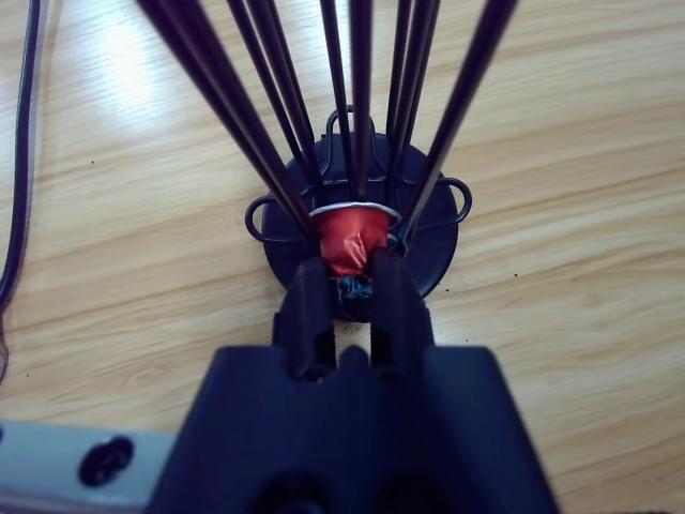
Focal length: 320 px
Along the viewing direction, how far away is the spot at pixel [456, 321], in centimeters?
17.7

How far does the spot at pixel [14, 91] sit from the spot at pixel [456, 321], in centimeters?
33.3

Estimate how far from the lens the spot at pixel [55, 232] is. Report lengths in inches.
7.5

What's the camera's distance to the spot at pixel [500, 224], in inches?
7.3

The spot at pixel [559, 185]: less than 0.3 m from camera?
Yep

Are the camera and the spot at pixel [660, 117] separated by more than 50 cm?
Nope

